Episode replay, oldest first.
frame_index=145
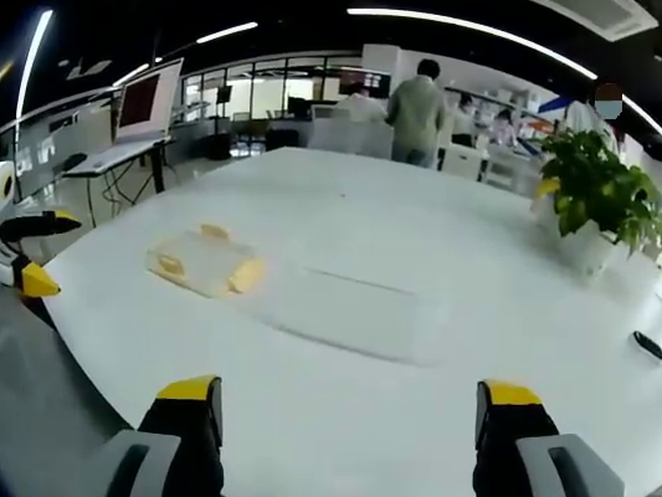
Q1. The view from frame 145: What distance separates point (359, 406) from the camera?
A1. Looks like 0.19 metres.

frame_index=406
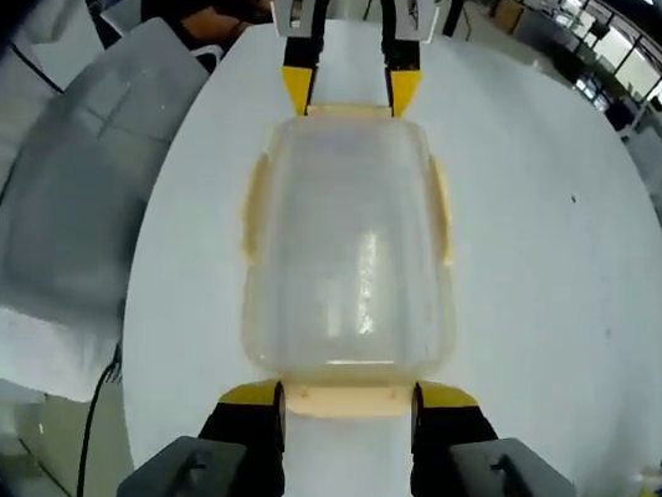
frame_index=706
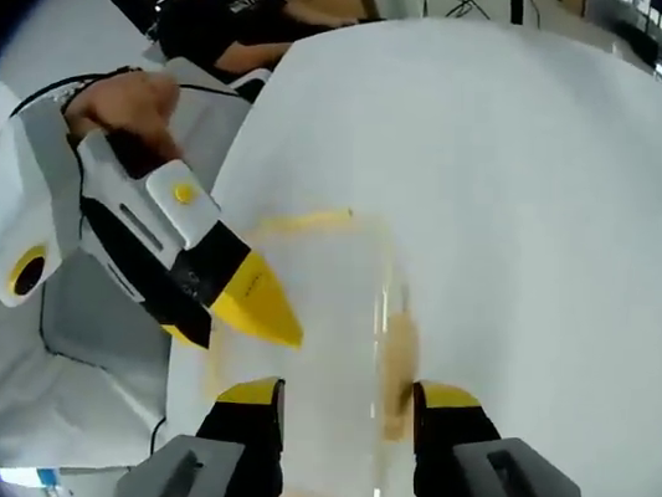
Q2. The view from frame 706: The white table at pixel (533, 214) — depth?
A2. Roughly 0.17 metres from the viewpoint.

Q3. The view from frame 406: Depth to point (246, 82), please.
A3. It's roughly 0.34 metres from the lens.

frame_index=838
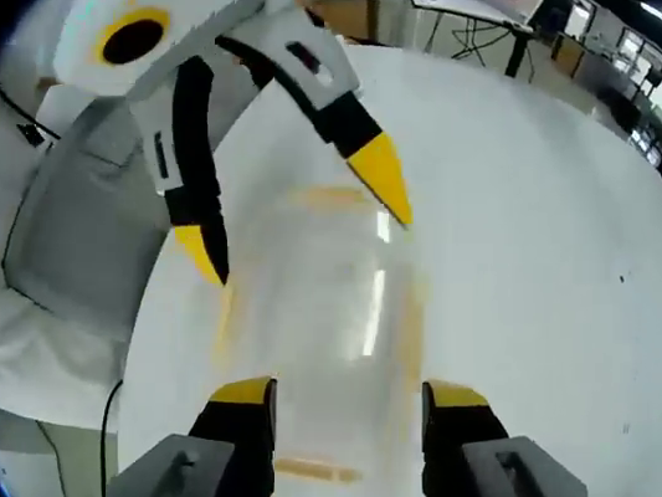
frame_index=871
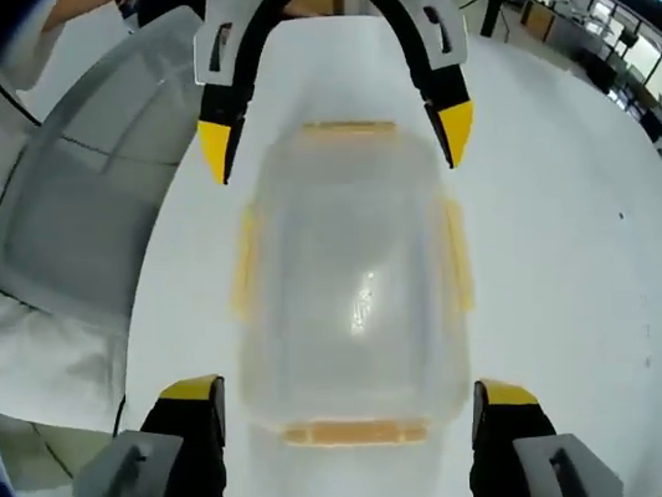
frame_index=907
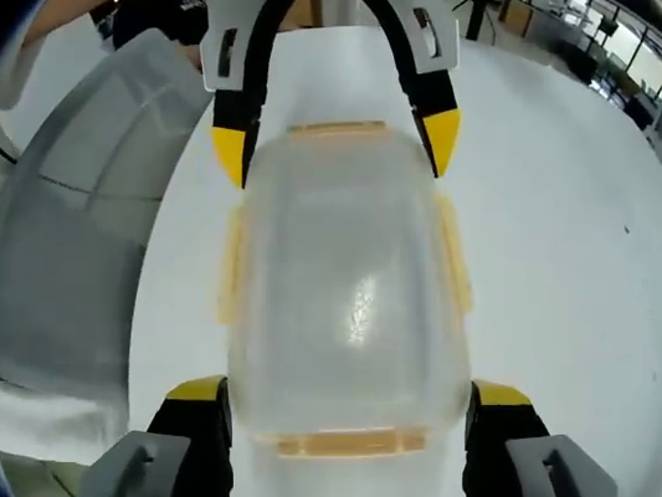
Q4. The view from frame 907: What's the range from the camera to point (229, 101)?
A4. Roughly 0.11 metres from the viewpoint.

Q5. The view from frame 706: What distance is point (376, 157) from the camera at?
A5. Estimated at 0.25 metres.

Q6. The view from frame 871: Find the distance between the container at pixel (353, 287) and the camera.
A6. 0.19 metres.

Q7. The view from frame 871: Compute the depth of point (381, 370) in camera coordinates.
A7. Somewhere near 0.17 metres.

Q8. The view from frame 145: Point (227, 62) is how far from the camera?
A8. Approximately 4.11 metres.

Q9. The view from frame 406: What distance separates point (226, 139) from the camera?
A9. Close to 0.29 metres.

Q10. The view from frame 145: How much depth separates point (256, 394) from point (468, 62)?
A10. That's about 3.12 metres.

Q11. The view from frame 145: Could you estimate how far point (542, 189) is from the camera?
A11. About 0.44 metres.

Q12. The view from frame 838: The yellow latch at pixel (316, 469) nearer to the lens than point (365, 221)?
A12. yes

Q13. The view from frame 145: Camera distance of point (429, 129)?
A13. Somewhere near 2.25 metres.

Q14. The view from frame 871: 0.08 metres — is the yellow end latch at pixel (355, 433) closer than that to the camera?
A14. no

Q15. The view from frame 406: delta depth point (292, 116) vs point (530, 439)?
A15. I'd say 0.14 metres.

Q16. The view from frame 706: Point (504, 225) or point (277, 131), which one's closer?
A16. Point (504, 225) is the nearer one.

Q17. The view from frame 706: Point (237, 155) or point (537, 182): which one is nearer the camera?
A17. I'd say point (537, 182).

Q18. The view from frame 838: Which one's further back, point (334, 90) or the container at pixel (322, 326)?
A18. The container at pixel (322, 326) sits farther back.

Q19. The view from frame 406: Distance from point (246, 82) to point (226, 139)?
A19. 0.13 metres

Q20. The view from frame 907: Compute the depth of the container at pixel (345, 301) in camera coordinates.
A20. Maybe 0.11 metres.

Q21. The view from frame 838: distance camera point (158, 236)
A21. 0.28 metres.

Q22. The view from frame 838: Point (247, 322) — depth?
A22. It's 0.21 metres away.

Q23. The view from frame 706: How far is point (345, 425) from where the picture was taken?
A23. 0.17 metres, roughly.

